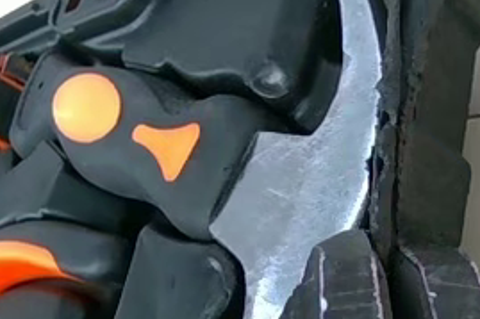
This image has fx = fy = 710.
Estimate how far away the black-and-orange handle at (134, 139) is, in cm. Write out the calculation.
Actual size ≈ 2.8 cm
Edge pixels: (107, 189), (166, 82)
Size in the image = √((166 - 107)² + (189 - 82)²) = 122 px
Depth = focal length · actual size / size in the image = 710 · 2.8 / 122 = 16.3 cm
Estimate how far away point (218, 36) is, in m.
0.154
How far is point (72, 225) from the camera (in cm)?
16.1
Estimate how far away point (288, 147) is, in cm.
12.9
